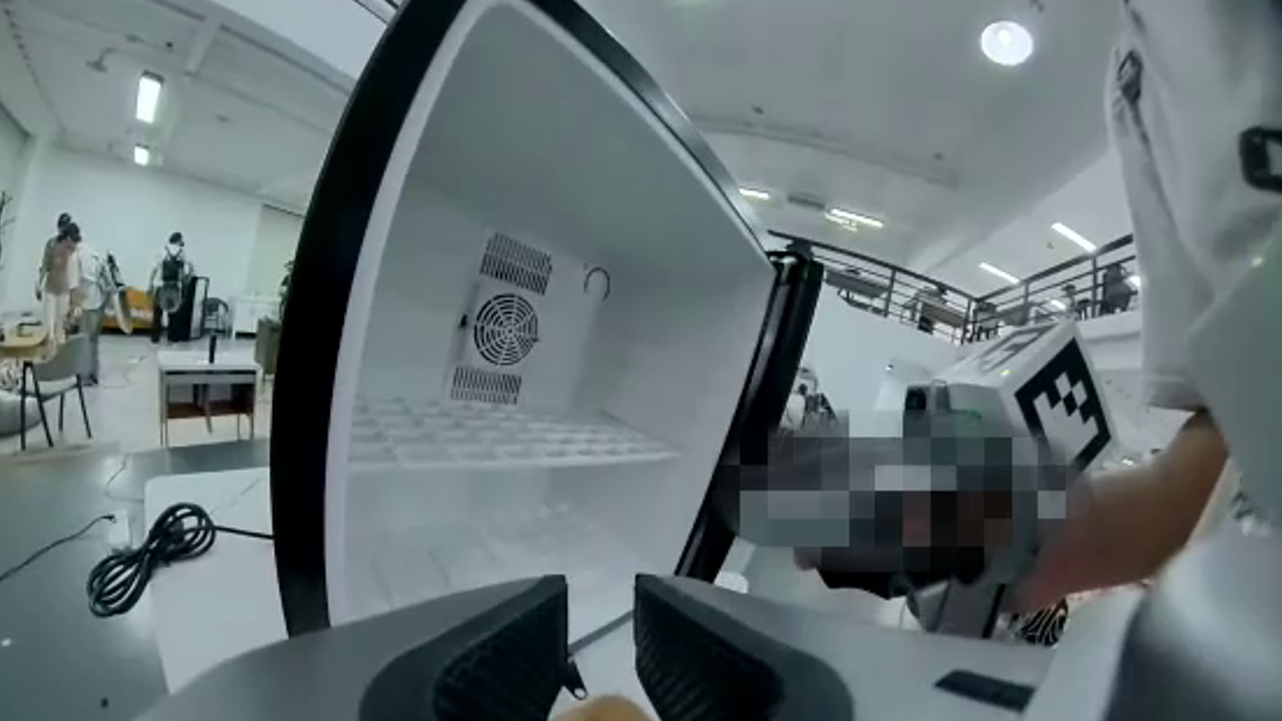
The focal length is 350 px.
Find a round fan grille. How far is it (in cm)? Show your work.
Position in the image: (506, 329)
Endpoints: (504, 294), (504, 366)
Size in pixels = 366 - 294 = 72 px
Physical size ≈ 8.0 cm
Distance from the camera = focal length · physical size / size in pixels = 350 · 8.0 / 72 = 38.9 cm
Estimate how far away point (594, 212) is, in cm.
33.0
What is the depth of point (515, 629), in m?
0.079
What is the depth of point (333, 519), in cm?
12.0
